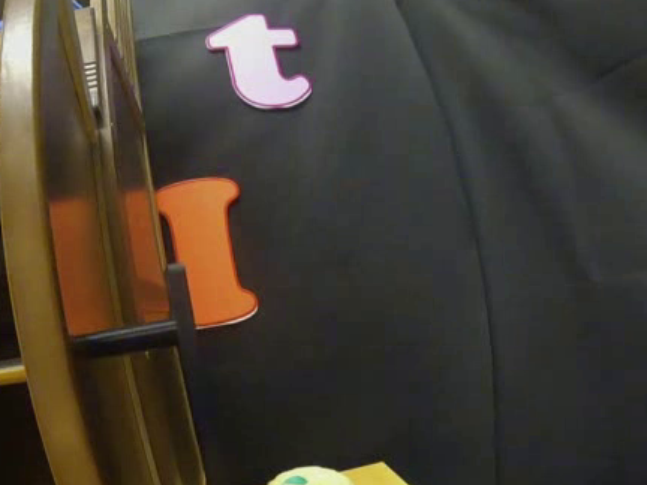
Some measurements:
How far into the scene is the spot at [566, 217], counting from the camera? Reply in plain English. I'd say 31.5 in.
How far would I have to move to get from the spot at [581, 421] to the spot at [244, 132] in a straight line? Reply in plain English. Somewhere around 36.4 in.
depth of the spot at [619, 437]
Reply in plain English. It's 25.1 in away.
